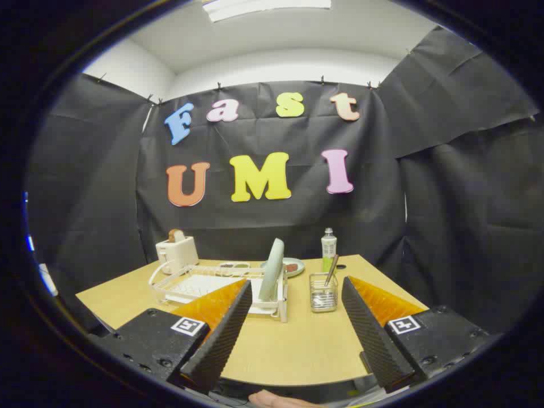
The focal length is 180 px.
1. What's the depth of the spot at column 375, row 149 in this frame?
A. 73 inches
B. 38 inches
B
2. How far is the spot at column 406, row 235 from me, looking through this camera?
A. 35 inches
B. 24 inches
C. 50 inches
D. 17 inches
A
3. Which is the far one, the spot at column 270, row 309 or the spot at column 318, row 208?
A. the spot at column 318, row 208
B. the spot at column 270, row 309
A
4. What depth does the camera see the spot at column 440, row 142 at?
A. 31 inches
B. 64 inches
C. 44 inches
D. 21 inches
D
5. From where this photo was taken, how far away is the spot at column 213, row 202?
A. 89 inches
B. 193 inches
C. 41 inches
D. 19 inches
C
